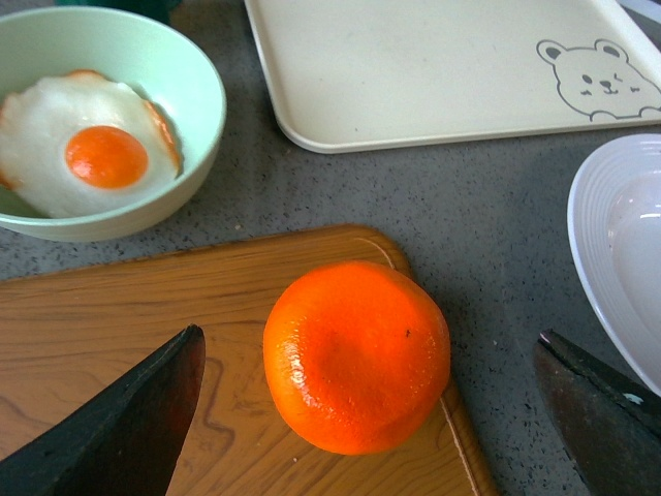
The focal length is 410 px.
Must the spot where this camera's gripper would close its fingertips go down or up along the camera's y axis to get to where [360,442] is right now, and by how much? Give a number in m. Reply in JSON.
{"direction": "down", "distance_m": 0.041}

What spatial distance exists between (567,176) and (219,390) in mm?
279

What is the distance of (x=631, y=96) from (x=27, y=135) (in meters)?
0.449

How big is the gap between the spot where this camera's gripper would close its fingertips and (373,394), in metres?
0.040

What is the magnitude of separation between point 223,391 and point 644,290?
25.8 cm

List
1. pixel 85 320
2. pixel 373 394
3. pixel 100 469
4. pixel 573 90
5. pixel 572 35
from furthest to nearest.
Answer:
pixel 572 35, pixel 573 90, pixel 85 320, pixel 373 394, pixel 100 469

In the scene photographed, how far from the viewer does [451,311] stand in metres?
0.232

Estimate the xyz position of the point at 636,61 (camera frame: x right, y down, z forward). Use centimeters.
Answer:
(29.0, -18.2, 38.6)

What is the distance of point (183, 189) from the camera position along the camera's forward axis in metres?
0.182

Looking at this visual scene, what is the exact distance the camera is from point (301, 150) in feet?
0.868

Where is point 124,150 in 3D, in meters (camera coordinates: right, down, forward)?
(-0.105, -0.053, 0.210)

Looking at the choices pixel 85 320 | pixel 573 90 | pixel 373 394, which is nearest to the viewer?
pixel 373 394

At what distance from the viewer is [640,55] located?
38.9 cm

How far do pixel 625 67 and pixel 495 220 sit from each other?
249mm

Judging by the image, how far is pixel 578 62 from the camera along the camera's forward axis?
14.54 inches

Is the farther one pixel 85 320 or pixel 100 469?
pixel 85 320

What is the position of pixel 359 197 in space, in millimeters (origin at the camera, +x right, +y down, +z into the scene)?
(19, -35, 256)

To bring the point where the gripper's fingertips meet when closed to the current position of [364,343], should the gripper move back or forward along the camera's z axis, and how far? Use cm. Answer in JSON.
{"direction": "forward", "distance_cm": 3.8}

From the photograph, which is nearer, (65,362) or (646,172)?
(65,362)

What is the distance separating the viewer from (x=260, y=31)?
307 millimetres

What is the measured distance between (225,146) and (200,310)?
0.364ft

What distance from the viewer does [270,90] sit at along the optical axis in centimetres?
26.6

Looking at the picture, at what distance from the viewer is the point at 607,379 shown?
79 mm

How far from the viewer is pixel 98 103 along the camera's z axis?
0.724 feet

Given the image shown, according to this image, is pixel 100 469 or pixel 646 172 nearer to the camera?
pixel 100 469

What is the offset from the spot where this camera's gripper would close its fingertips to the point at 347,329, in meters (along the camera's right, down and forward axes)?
(-0.003, 0.004, 0.040)

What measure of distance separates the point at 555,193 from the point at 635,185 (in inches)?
1.94
